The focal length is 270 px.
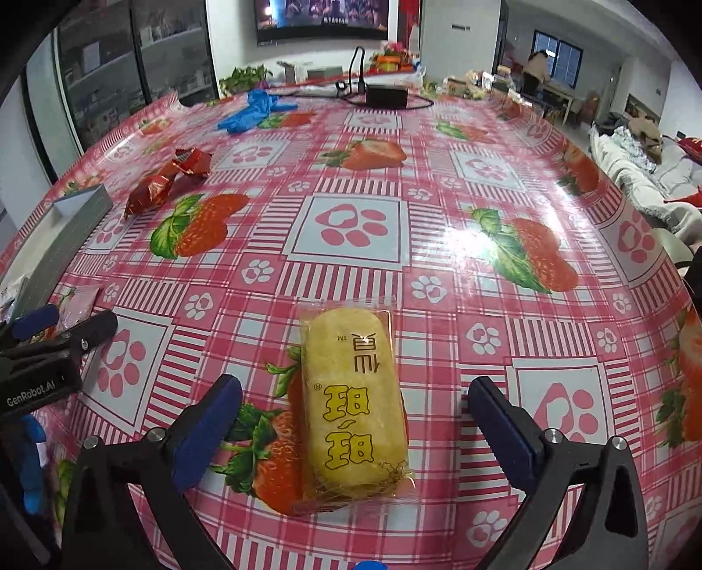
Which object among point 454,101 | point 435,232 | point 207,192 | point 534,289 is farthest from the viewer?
point 454,101

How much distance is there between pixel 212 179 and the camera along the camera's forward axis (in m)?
0.222

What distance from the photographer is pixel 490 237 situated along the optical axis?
0.551 ft

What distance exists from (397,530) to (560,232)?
23.6 centimetres

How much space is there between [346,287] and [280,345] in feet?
0.151

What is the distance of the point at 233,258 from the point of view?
0.515 feet

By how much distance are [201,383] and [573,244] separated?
274 millimetres

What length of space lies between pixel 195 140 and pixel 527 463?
481 millimetres

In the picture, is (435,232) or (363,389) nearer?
(363,389)

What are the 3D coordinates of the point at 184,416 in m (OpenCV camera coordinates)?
(-0.056, 0.039, 0.071)

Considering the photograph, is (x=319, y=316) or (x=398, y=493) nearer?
(x=398, y=493)

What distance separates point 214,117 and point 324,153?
35.5cm

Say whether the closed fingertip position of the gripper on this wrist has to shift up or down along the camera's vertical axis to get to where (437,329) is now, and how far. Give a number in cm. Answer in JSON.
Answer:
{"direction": "up", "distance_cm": 2.1}

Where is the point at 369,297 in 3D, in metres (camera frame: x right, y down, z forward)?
(0.008, -0.001, 0.140)

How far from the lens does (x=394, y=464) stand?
3.20 inches

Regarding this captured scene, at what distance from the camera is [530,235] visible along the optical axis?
17.1 centimetres

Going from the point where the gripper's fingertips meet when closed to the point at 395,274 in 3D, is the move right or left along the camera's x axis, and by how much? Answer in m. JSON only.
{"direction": "right", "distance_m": 0.022}

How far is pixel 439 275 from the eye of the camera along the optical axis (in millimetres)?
149

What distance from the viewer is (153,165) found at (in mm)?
273

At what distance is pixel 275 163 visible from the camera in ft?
0.762

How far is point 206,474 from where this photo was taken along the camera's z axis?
0.284ft

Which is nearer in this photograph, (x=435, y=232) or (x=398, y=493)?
(x=398, y=493)

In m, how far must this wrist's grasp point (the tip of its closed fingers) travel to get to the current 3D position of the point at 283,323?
0.044

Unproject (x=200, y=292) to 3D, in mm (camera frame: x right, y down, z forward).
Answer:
(-91, -4, 142)

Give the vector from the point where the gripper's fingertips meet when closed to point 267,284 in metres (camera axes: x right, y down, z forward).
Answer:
(-0.049, -0.045, 0.016)

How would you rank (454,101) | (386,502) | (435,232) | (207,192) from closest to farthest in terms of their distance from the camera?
(386,502) → (435,232) → (207,192) → (454,101)

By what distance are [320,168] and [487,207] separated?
0.147 m
